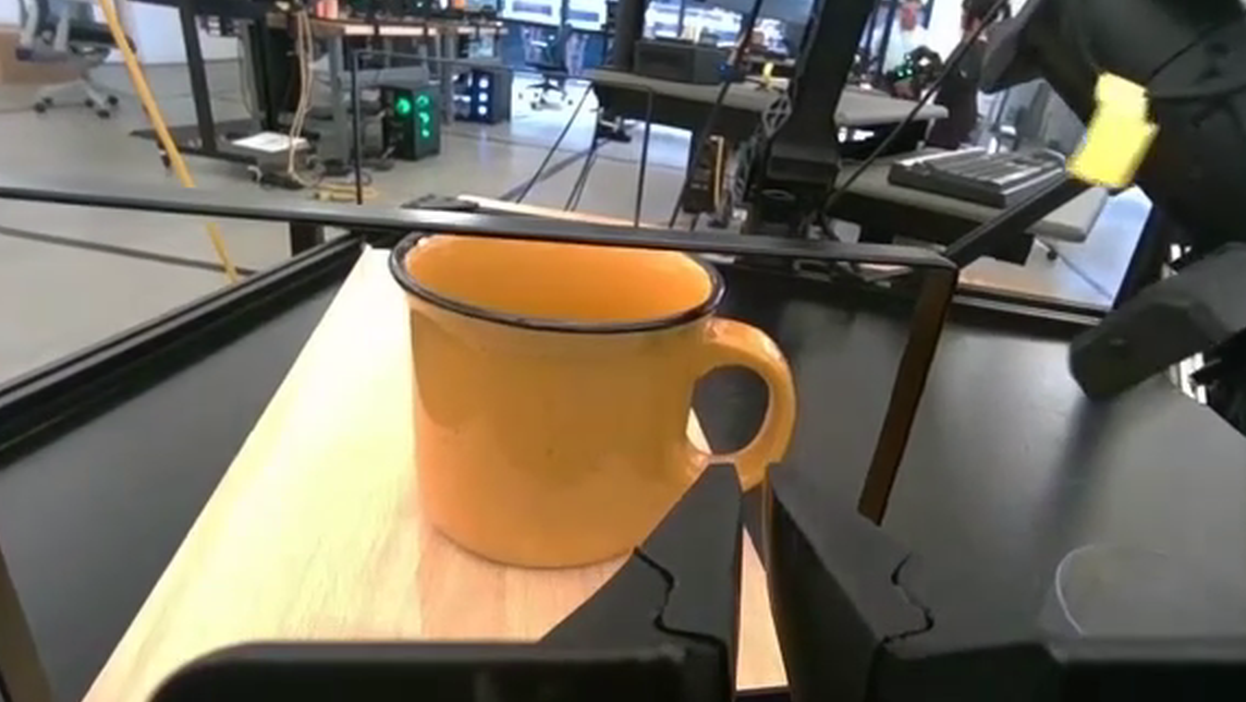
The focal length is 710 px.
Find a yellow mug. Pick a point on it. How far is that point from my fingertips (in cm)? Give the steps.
Where the fingertips would meet: pixel (753, 501), depth ≈ 11.0 cm
Yellow mug: pixel (567, 334), depth ≈ 19.4 cm
Forward = object depth − fingertip depth = 19.4 − 11.0 = 8.4 cm
Right of the fingertips ≈ -4.3 cm
Down from the fingertips ≈ -3.1 cm
Distance = √(forward² + right² + down²) = √(8.4² + (-4.3)² + (-3.1)²) = 9.9 cm
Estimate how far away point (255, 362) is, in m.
0.429
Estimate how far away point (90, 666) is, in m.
0.238
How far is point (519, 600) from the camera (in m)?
0.227
